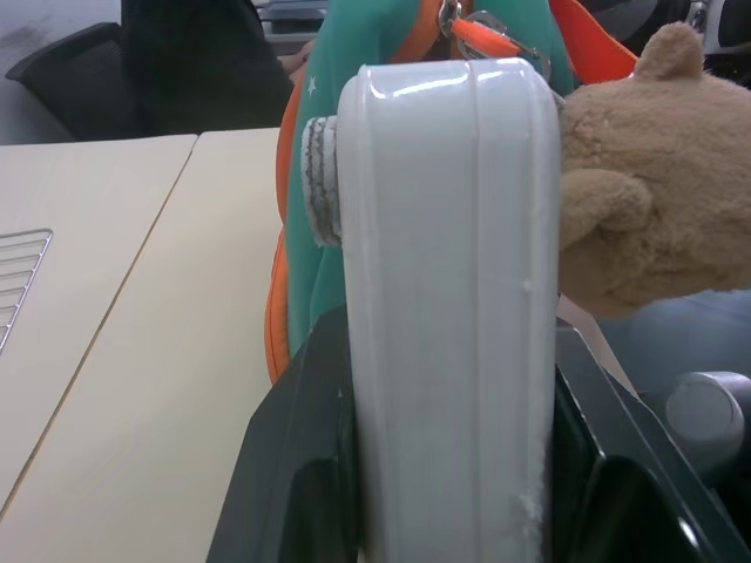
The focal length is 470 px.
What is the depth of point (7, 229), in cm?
48.6
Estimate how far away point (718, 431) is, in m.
0.39
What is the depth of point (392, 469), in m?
0.06
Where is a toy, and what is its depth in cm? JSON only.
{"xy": [631, 251], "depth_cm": 12.3}
